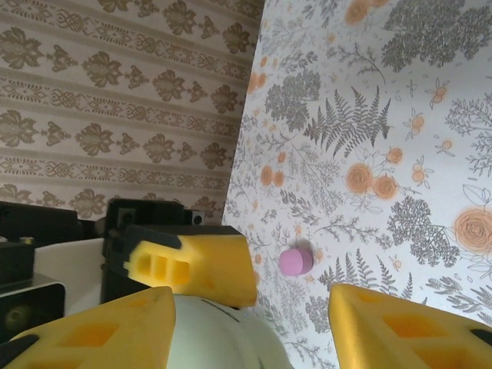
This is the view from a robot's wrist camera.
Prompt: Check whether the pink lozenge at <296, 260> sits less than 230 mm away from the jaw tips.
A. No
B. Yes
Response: A

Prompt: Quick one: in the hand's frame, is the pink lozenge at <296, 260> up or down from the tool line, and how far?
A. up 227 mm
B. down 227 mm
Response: B

